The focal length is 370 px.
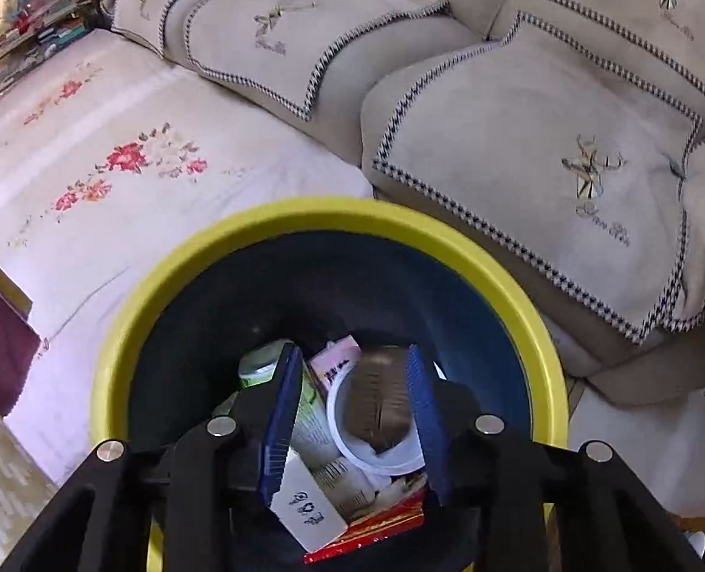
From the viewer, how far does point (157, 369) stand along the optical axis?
7.15 inches

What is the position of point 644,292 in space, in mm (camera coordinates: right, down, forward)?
(489, 19, 487)

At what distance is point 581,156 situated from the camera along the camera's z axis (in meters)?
0.544

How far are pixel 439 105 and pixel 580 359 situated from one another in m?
0.623

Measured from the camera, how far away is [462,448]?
7.5cm

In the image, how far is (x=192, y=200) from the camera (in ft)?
2.595

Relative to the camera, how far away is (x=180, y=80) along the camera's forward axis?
1.036 m

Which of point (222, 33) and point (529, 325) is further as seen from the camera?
point (222, 33)

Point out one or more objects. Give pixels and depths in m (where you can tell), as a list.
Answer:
- white carton [308,512]: 0.184 m
- brown plastic tray [378,400]
- red wrapper [378,527]: 0.189 m
- sofa [566,138]: 0.559 m
- pink carton [336,357]
- green can [260,369]: 0.260 m

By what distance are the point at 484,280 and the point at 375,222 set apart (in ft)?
0.224

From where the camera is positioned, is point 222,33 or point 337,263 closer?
point 337,263

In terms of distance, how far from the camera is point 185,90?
1.008 meters

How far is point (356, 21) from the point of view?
685mm

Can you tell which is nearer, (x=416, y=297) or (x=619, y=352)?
(x=416, y=297)

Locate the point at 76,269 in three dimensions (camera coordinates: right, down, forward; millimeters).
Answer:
(-629, -27, 686)

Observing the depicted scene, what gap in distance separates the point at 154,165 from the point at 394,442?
908mm

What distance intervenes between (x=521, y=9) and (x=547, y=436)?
1.077 m

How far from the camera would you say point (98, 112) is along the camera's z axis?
0.960 meters
